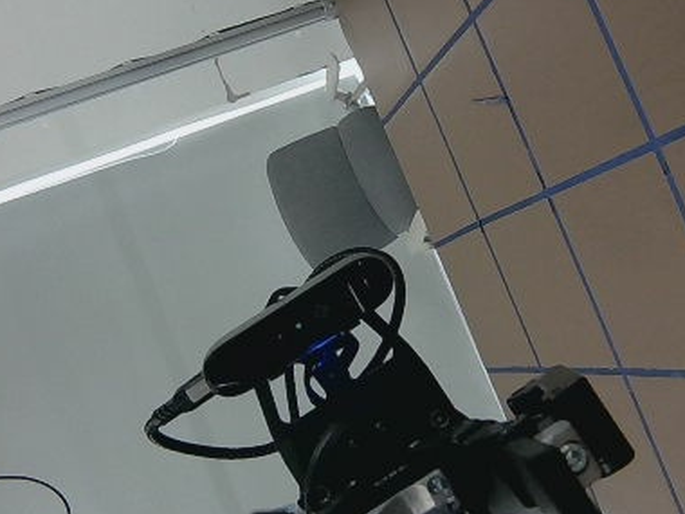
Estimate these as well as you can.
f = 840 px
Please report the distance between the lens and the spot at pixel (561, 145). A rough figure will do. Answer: 97 cm
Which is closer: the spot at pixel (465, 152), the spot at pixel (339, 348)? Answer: the spot at pixel (339, 348)
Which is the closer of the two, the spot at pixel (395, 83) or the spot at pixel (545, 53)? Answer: the spot at pixel (545, 53)
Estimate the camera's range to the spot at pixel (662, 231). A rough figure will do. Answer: 85 cm
